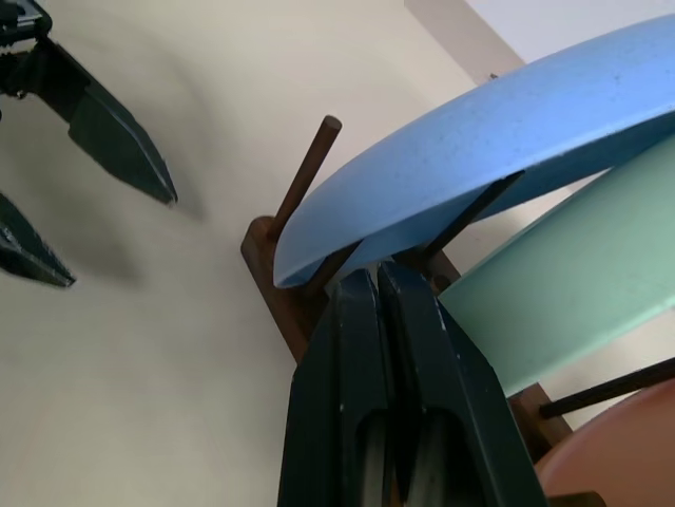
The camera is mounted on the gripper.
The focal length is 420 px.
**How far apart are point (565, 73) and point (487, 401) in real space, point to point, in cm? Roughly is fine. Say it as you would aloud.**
seven centimetres

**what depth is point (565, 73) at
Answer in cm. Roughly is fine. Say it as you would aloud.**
eight centimetres

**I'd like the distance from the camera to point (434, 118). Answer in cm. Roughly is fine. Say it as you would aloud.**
nine centimetres

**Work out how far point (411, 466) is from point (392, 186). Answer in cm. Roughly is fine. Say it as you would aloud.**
five centimetres

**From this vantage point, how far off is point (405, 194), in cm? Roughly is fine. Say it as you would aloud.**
nine centimetres

